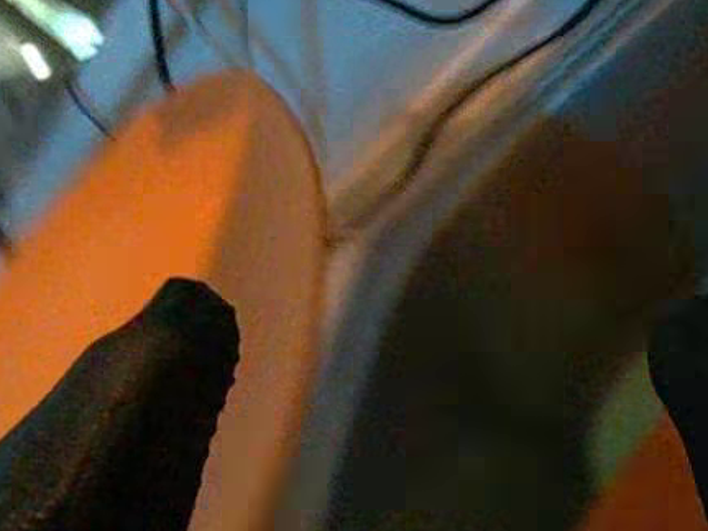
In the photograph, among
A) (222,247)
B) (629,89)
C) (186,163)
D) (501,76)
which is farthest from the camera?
(501,76)

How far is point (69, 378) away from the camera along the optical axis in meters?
0.075

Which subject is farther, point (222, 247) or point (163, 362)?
point (222, 247)

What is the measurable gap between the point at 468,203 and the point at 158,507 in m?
0.327

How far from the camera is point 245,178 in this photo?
8.46 inches

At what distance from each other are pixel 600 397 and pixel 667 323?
12.12 inches

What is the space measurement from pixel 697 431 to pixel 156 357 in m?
0.070

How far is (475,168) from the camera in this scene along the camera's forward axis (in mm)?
382

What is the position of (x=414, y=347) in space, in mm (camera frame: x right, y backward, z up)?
(32, -344, -43)

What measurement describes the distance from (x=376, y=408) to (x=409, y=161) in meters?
0.229

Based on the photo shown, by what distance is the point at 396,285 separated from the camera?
36.6 cm

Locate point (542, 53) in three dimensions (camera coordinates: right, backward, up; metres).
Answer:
(0.122, -0.411, 0.137)

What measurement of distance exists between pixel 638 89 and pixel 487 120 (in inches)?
3.87

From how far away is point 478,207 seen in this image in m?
0.380

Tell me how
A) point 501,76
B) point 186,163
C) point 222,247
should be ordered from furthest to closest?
1. point 501,76
2. point 186,163
3. point 222,247

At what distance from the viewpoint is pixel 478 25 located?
434 millimetres

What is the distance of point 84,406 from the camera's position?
0.227ft

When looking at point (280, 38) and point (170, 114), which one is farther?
point (280, 38)

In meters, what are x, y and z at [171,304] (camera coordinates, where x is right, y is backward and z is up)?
(-0.024, -0.089, -0.005)

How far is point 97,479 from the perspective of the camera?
0.064 metres

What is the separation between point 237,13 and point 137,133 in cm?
21.5

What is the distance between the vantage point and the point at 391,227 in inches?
16.87

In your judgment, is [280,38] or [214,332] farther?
[280,38]
